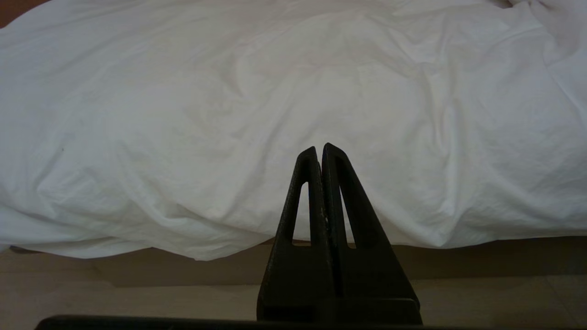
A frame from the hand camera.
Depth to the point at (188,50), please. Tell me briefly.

About 566 millimetres.

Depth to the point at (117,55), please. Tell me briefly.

About 592 millimetres.

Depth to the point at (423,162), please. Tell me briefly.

About 380 millimetres.

